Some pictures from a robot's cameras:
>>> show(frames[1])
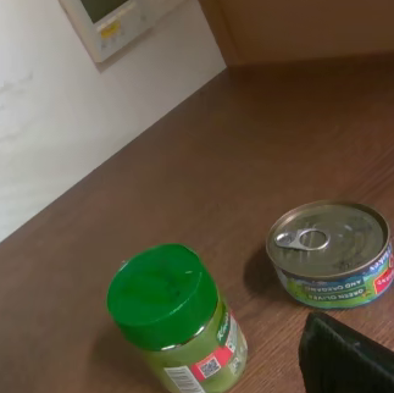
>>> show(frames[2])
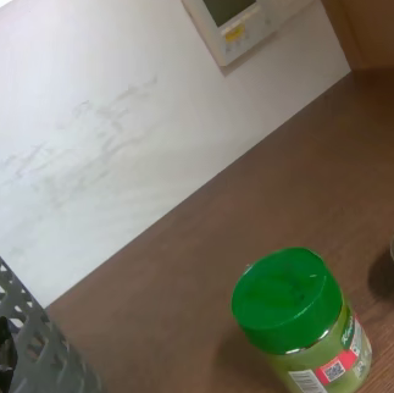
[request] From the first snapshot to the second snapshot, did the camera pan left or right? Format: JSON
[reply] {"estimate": "left"}
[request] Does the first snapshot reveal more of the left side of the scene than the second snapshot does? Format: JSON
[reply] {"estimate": "no"}
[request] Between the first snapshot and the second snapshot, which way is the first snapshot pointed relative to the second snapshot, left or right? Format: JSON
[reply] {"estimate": "right"}
